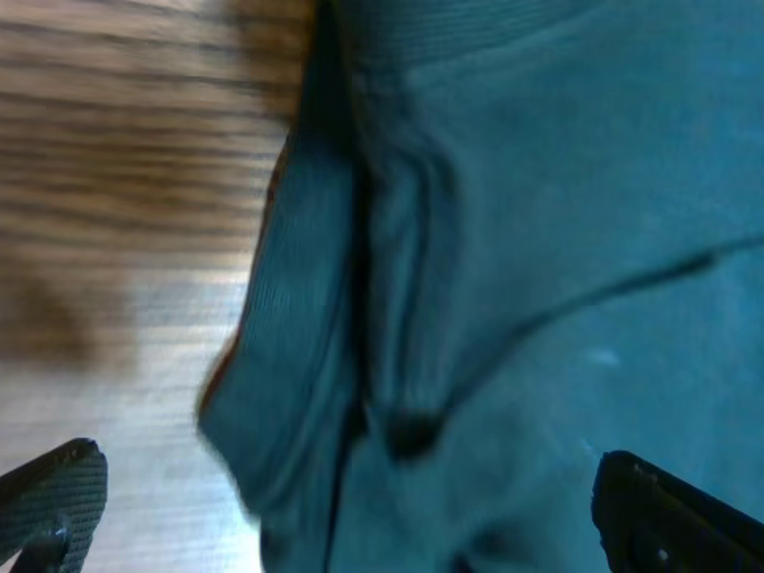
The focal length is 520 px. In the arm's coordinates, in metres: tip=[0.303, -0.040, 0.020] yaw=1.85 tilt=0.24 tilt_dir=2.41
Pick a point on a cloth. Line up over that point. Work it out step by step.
Cloth: pixel (554, 287)
Going straight down, the gripper lands at: (325, 390)
Error right in the image ≈ 0.057 m
Error up in the image ≈ 0.023 m
Image right, in the arm's axes = (cos(yaw), sin(yaw)) = (cos(1.85), sin(1.85)) = (-0.276, 0.961)
Image up, in the arm's axes = (-sin(yaw), cos(yaw)) = (-0.961, -0.276)
Move = error right × image right + error up × image up = 0.057 × (-0.276, 0.961) + 0.023 × (-0.961, -0.276) = (-0.038, 0.048) m
Goal = tip + move = (0.303, -0.040) + (-0.038, 0.048) = (0.265, 0.008) m
Distance to move = √((-0.038)² + 0.048²) = 0.061 m
Lined up already (within 0.02 m)? 0.061 ≥ 0.02, so no
